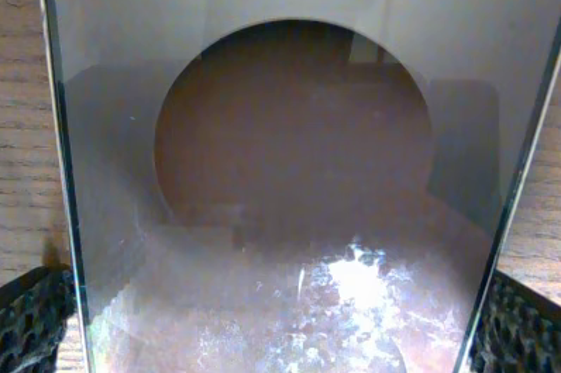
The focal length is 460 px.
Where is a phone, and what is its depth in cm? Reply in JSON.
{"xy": [307, 27], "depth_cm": 7.2}
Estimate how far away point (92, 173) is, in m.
0.081
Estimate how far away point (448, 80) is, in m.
0.076
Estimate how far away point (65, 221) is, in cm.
8.7
